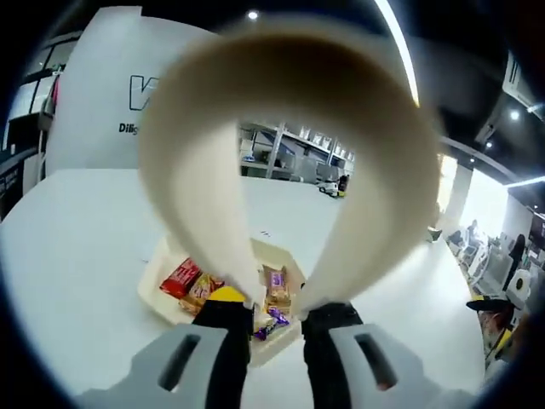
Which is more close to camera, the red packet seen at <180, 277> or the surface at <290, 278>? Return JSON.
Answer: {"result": "red packet seen at <180, 277>"}
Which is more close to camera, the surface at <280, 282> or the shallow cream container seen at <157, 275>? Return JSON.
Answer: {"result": "shallow cream container seen at <157, 275>"}
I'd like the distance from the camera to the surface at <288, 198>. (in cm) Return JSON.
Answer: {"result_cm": 74.1}
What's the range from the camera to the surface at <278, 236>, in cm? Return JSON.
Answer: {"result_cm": 39.0}
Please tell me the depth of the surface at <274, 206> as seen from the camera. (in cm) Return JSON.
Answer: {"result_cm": 59.3}
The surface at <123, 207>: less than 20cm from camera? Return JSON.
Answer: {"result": false}
